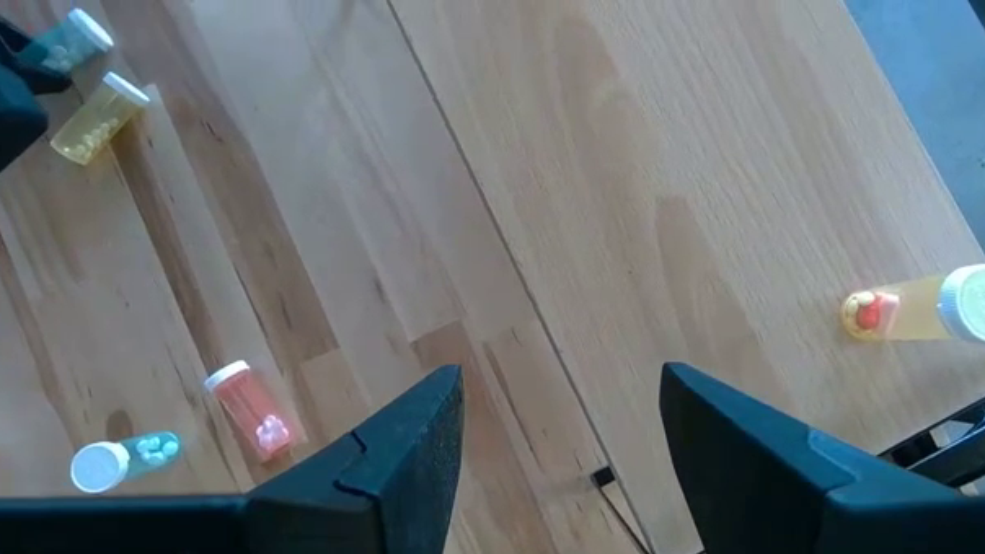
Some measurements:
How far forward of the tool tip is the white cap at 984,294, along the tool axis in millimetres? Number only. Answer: 66
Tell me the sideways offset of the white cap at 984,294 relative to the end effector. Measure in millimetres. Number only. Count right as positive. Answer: 141
